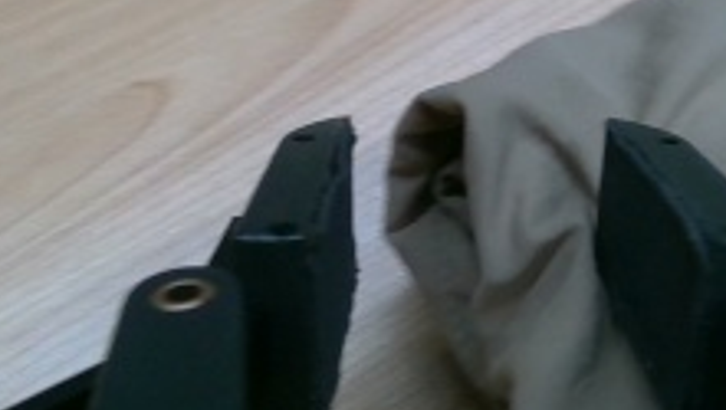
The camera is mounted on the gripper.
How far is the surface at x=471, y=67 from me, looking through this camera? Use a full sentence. Relative to the camera, the surface at x=471, y=67 sits at a depth of 16.8 cm.
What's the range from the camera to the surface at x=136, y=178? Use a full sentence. Along the camera's viewing axis, the surface at x=136, y=178 is 15.7 cm out.
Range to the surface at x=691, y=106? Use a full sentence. The surface at x=691, y=106 is at a depth of 15.7 cm.
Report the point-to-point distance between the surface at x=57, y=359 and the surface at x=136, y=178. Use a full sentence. The actual distance between the surface at x=57, y=359 and the surface at x=136, y=178 is close to 3.9 cm.
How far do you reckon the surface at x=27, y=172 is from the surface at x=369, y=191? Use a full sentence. The direct distance between the surface at x=27, y=172 and the surface at x=369, y=191 works out to 7.5 cm.
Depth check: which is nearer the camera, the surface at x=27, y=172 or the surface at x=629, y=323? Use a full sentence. Comparing how far the surface at x=27, y=172 and the surface at x=629, y=323 are from the camera, the nearer is the surface at x=629, y=323.
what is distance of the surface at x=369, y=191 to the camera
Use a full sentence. The photo places the surface at x=369, y=191 at a depth of 15.1 cm.
